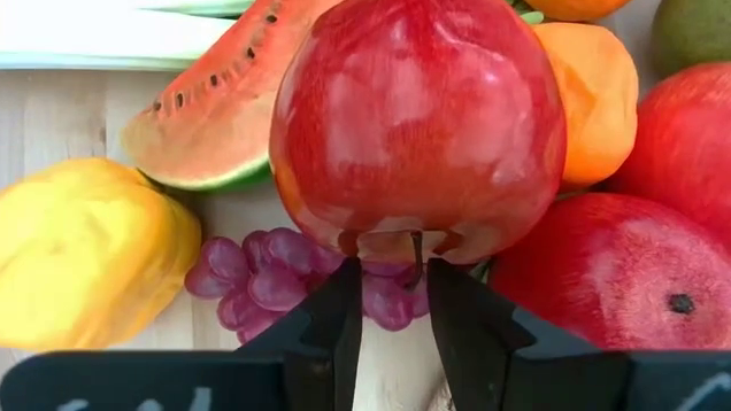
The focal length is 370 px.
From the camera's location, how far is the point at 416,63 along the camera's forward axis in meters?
0.071

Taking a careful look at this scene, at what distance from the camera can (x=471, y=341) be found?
0.247 feet

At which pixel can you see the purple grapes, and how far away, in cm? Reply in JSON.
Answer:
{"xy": [275, 285], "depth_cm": 13.8}

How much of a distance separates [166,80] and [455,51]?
18.1 centimetres

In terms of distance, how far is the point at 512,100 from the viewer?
7.3cm

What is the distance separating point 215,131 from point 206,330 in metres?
0.101

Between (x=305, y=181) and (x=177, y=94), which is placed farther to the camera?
(x=177, y=94)

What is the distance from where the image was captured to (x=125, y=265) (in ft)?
0.436

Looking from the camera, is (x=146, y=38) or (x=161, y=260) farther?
(x=146, y=38)

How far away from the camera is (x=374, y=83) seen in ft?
0.237

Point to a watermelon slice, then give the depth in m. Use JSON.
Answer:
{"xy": [201, 136], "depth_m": 0.153}

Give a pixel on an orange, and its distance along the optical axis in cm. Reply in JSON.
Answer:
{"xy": [597, 92], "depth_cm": 12.1}

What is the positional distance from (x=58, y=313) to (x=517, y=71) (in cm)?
15.4

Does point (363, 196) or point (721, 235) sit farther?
point (721, 235)

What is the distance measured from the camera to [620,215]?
0.120 meters

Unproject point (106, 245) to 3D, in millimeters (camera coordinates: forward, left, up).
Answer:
(129, 91, -14)

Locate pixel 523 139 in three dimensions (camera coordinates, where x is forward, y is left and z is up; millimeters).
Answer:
(75, -32, 13)

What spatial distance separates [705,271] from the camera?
0.347ft

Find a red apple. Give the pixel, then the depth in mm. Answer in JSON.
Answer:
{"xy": [418, 119], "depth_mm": 72}

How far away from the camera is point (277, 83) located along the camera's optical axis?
0.480 ft

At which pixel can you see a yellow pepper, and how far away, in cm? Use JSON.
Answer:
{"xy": [92, 251], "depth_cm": 12.7}

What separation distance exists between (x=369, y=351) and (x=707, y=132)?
159mm
